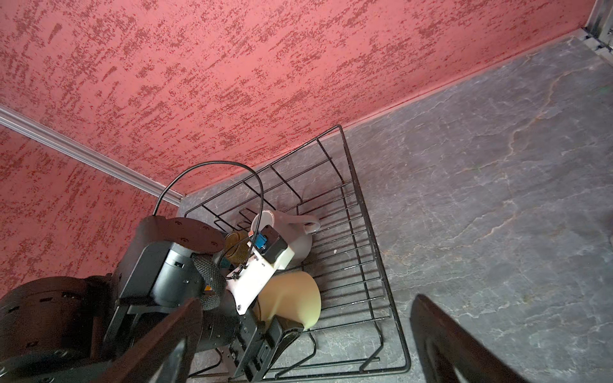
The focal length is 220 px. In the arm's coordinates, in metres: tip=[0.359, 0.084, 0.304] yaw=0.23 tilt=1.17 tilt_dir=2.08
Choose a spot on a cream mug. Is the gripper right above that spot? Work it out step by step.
Cream mug: pixel (291, 298)
Going straight down, the gripper lands at: (397, 334)
Error right in the image ~ -0.125 m
Error up in the image ~ 0.041 m
Image right, in the arm's axes = (cos(yaw), sin(yaw)) = (cos(0.23), sin(0.23)) = (0.974, 0.228)
Image up, in the arm's axes = (-sin(yaw), cos(yaw)) = (-0.228, 0.974)
Move = error right * image right + error up * image up = -0.125 * (0.974, 0.228) + 0.041 * (-0.228, 0.974) = (-0.131, 0.011) m
Goal = tip + move = (0.359, 0.084) + (-0.131, 0.011) = (0.228, 0.095) m
Length of the move = sqrt((-0.131)**2 + 0.011**2) = 0.131 m
Lined up (within 0.02 m)? 0.131 >= 0.02, so no
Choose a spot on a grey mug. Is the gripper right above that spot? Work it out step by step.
Grey mug: pixel (295, 235)
Going straight down, the gripper lands at: (397, 334)
Error right in the image ~ -0.147 m
Error up in the image ~ 0.142 m
Image right, in the arm's axes = (cos(yaw), sin(yaw)) = (cos(0.23), sin(0.23)) = (0.974, 0.228)
Image up, in the arm's axes = (-sin(yaw), cos(yaw)) = (-0.228, 0.974)
Move = error right * image right + error up * image up = -0.147 * (0.974, 0.228) + 0.142 * (-0.228, 0.974) = (-0.176, 0.105) m
Goal = tip + move = (0.359, 0.084) + (-0.176, 0.105) = (0.183, 0.189) m
Length of the move = sqrt((-0.176)**2 + 0.105**2) = 0.205 m
Lined up (within 0.02 m)? 0.205 >= 0.02, so no
